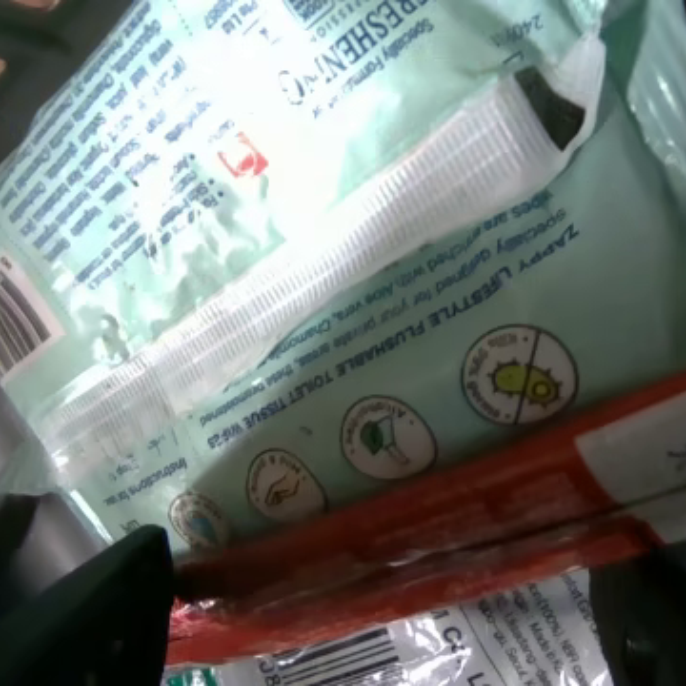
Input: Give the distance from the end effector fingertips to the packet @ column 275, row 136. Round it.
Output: That's about 6 centimetres.
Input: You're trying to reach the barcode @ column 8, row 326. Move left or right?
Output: From what I can see, left.
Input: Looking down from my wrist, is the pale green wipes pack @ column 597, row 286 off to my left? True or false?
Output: False.
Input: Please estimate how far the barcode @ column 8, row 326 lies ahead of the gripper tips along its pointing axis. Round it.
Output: 2 centimetres ahead.
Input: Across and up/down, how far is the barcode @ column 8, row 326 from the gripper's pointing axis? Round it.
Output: Move 6 centimetres left and 3 centimetres up.
